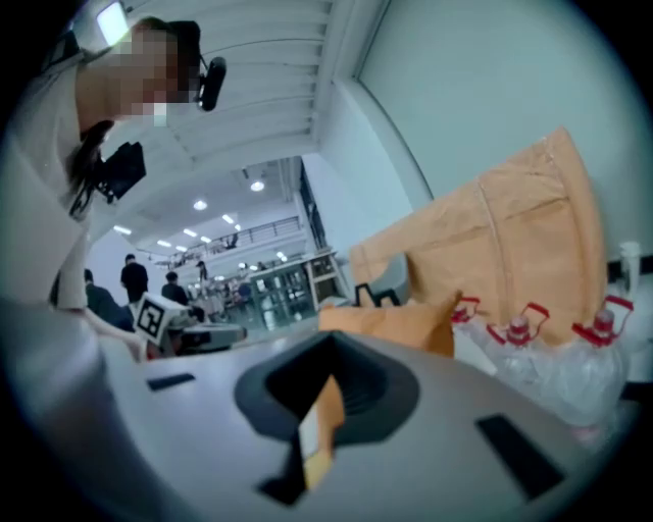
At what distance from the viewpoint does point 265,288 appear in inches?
90.69

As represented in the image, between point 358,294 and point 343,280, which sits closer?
point 358,294

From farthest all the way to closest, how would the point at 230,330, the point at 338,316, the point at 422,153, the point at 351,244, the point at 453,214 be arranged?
the point at 351,244
the point at 422,153
the point at 453,214
the point at 338,316
the point at 230,330

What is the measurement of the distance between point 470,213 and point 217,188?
697.2 cm

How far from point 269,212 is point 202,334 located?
250.95 inches

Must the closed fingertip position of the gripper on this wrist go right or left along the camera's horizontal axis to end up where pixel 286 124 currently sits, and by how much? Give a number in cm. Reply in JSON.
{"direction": "left", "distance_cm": 59.8}

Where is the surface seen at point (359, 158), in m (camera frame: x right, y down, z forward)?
(0.270, -0.889, 1.239)

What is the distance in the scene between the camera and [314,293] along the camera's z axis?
2.04 meters

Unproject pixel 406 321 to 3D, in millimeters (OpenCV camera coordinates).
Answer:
(144, 122, 259)

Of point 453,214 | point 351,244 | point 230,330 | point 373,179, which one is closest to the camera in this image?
point 230,330

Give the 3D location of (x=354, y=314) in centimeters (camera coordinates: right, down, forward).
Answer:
(6.1, 14.4, 36.4)

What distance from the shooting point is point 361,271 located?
5.680ft

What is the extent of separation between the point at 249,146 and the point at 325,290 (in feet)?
9.07

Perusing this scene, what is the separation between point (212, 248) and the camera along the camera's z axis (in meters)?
5.07

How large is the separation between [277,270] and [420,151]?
2149 mm

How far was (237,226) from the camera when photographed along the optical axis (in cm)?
546.7

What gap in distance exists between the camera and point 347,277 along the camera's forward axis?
6.814ft

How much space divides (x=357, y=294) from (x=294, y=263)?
48.86 inches

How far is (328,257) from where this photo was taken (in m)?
2.15

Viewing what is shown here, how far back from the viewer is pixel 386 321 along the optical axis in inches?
11.74

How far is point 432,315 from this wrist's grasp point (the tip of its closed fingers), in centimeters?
22.8

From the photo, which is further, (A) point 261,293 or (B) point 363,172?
(A) point 261,293

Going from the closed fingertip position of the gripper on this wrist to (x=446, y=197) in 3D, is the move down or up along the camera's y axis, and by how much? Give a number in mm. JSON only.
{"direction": "up", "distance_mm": 337}

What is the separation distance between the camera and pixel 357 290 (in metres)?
1.20

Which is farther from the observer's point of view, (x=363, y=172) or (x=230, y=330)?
(x=363, y=172)

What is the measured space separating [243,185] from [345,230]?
5.35 metres

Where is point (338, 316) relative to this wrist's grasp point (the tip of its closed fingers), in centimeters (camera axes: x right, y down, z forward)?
(2.9, 10.4, 27.9)
